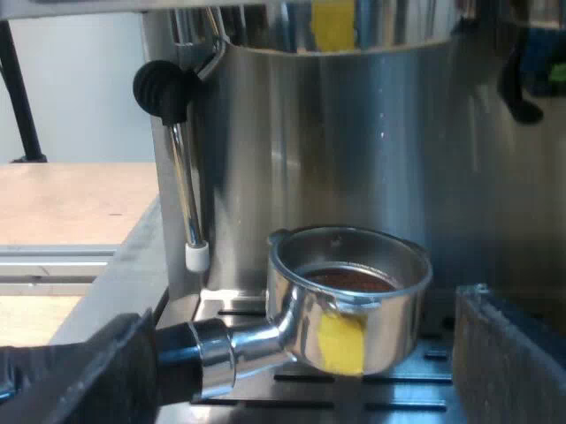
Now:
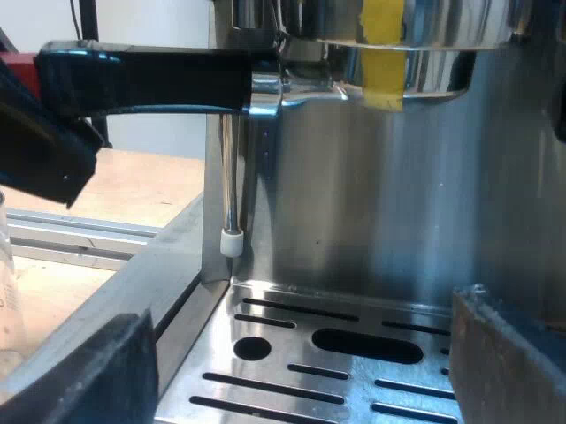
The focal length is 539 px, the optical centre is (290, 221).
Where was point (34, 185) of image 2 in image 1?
moved
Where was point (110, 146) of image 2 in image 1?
[44, 158]
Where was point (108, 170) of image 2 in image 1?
[47, 187]
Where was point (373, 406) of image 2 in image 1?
[365, 406]
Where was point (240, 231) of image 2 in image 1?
[205, 244]
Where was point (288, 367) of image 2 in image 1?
[274, 377]
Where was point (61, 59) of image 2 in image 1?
moved
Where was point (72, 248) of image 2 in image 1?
[25, 278]
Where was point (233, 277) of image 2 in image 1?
[203, 290]
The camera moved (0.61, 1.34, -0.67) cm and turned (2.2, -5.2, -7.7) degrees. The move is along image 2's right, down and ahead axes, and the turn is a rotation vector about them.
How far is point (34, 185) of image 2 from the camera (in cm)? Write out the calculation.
Match in image 1: it moved, so can't triangulate
Depth by eye ≈ 18.9 cm
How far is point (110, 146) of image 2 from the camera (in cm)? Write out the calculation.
Match in image 1: (44, 158)
Lens distortion: small
With the camera's turn undone = (44, 158) rotated by (-2.2, 5.2, 7.7) degrees = (110, 153)
Parallax in y = 153 - 146 = 7 px, too small to triangulate
Depth by eye ≈ 93.7 cm
